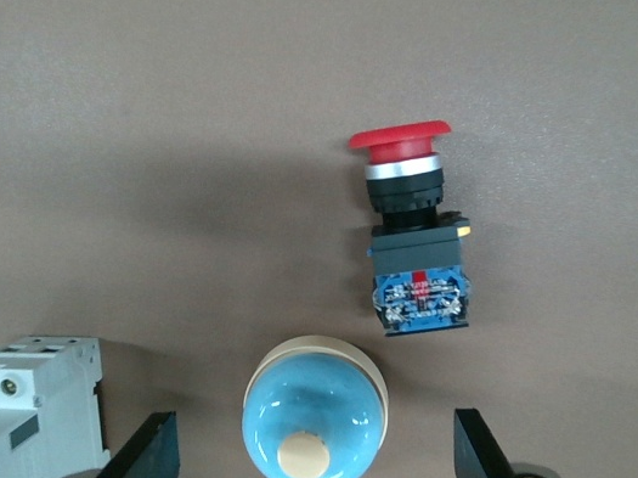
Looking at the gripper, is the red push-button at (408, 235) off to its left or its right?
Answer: right
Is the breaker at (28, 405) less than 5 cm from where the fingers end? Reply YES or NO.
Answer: NO
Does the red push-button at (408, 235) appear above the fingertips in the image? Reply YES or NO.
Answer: YES
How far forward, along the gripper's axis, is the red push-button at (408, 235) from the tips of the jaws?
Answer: about 1.6 cm
